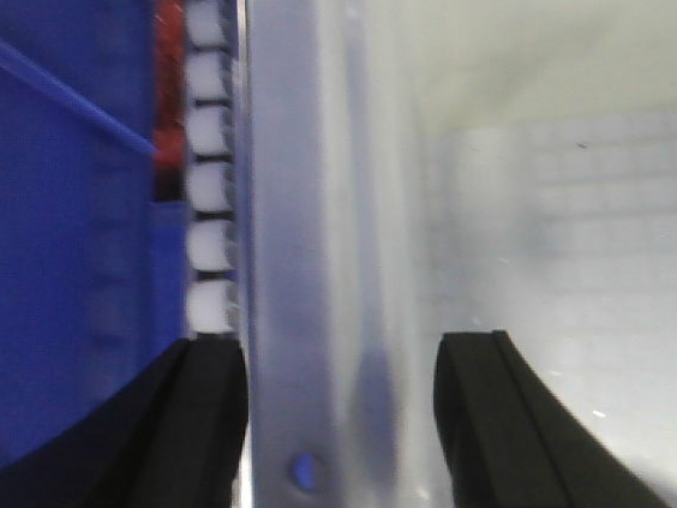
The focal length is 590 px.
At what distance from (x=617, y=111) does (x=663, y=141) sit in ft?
0.090

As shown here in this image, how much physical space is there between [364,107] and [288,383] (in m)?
0.075

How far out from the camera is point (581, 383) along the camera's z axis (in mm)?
292

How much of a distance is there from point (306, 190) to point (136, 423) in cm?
6.1

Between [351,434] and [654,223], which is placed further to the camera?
[654,223]

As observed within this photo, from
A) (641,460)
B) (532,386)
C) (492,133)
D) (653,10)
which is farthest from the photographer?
(492,133)

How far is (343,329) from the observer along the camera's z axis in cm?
12.6

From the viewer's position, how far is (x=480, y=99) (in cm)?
30.1

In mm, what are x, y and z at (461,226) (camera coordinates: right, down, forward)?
(67, -15, 321)

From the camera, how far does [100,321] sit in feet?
1.034

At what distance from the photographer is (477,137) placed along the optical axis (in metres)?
0.328

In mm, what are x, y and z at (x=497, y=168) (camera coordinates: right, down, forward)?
(87, -47, 322)

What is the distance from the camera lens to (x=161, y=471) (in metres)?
0.083

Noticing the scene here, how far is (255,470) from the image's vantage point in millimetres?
122

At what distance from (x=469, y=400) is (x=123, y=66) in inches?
12.23

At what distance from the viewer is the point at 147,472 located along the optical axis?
8.2 cm

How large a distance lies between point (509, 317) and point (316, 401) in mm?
205

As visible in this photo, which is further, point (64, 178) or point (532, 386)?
point (64, 178)

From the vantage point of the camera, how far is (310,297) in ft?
0.408

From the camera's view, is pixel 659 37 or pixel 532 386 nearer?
pixel 532 386

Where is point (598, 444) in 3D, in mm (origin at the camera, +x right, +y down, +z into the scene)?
(36, 26, 85)

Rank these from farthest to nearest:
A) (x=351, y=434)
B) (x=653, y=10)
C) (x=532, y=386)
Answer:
(x=653, y=10) → (x=351, y=434) → (x=532, y=386)

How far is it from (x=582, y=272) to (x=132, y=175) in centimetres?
25.1
